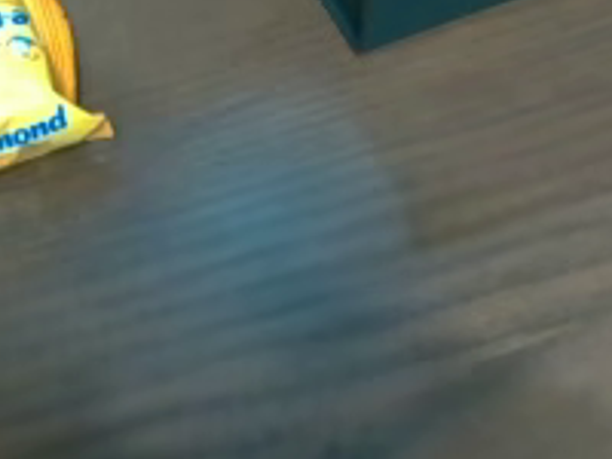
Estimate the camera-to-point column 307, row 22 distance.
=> Depth: 26.8 cm.
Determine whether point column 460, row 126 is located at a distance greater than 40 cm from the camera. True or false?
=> false
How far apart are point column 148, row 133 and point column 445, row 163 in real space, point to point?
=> Best guess: 7.4 cm.
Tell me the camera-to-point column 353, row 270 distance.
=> Roughly 23.1 cm from the viewpoint.
